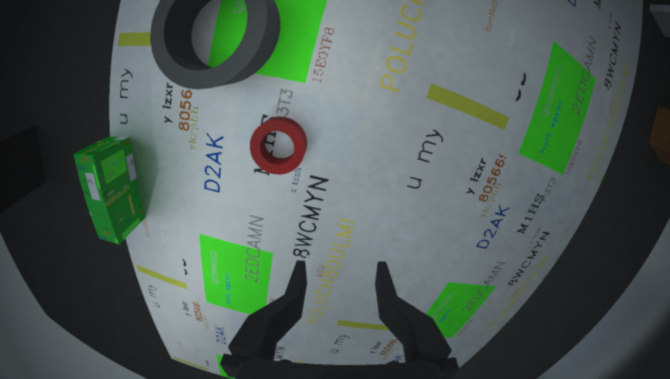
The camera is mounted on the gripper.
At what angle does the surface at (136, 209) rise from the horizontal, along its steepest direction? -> ~90 deg.
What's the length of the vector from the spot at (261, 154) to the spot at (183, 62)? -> ~111 mm.
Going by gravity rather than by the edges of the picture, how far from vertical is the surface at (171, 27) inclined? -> ~0 deg.
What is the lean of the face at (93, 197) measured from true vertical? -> ~90 deg.
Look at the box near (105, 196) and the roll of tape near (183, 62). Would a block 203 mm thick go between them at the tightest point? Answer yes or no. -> No.
